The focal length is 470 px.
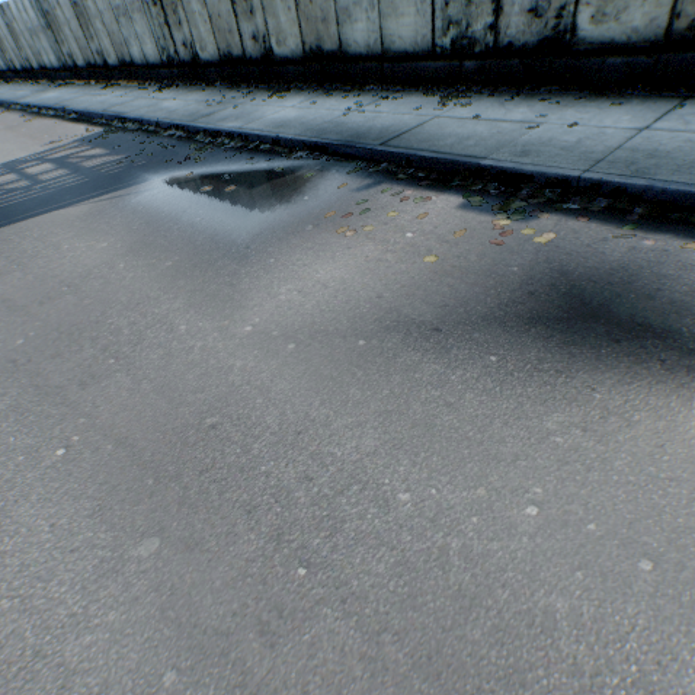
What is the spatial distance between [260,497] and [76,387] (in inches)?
84.0

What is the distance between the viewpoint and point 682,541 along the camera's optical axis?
214cm

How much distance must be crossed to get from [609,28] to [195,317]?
269 inches

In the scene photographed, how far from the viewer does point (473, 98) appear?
8014 mm

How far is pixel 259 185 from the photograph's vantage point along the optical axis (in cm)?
697

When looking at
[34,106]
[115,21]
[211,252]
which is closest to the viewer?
[211,252]

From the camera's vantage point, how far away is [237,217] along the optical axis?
6123mm

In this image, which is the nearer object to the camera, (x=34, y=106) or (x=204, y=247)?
(x=204, y=247)

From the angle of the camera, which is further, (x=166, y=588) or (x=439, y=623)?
(x=166, y=588)

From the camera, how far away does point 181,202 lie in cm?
694

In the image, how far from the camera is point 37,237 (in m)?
6.77

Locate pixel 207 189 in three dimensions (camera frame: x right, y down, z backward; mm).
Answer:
(-2165, -2404, -7214)

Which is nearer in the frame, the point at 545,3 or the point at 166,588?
the point at 166,588

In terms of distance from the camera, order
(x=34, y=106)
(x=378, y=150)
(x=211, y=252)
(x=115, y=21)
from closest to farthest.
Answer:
(x=211, y=252), (x=378, y=150), (x=115, y=21), (x=34, y=106)

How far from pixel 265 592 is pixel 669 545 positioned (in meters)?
1.90

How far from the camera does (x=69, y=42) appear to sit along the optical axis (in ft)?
66.3

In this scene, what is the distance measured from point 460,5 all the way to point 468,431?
799 cm

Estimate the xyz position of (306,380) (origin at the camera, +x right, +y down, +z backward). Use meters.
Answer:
(-0.31, 0.25, -3.40)

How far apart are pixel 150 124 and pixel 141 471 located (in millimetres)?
11276

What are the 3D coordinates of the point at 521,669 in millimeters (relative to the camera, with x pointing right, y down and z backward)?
(697, 1298, -1827)

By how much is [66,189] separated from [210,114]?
150 inches

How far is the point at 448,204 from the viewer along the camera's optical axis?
540 centimetres

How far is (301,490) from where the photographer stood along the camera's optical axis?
2.65 metres
